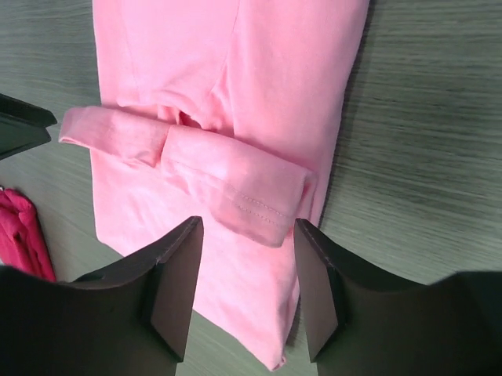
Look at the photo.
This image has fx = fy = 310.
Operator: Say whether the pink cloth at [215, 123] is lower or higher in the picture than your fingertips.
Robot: higher
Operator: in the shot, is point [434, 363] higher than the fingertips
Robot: no
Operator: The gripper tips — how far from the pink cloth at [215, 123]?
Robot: 0.077m
